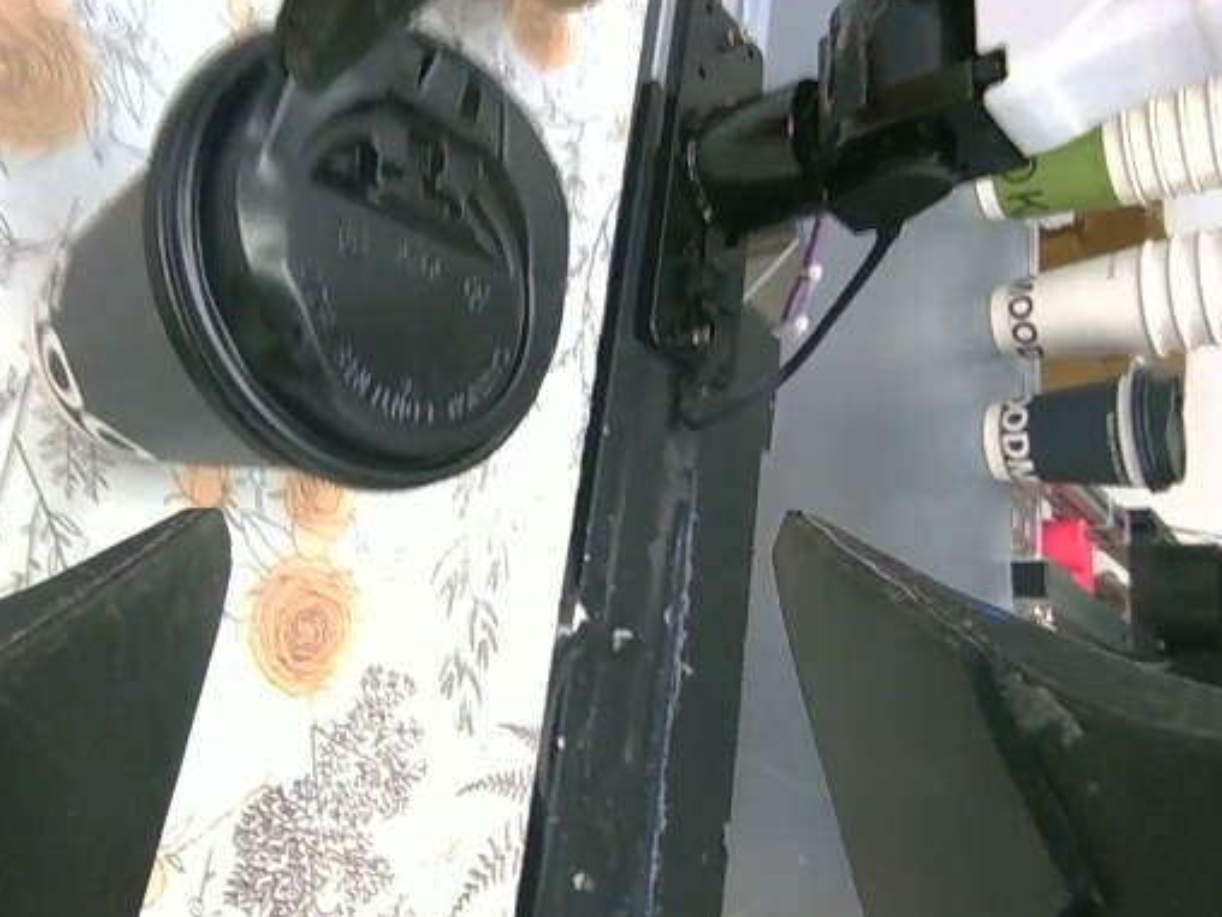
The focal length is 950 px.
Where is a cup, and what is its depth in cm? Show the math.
Pixel: (1114, 434)
Edge pixels: (1083, 386), (1083, 482)
Apparent size = 482 − 386 = 96 px
Physical size ≈ 7.0 cm
Depth = focal length × physical size ÷ apparent size = 950 × 7.0 ÷ 96 = 69.3 cm
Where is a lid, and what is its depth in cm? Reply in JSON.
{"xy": [388, 249], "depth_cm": 16.6}
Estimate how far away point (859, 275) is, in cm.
41.7
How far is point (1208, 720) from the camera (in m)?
0.07
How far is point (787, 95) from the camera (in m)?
0.41
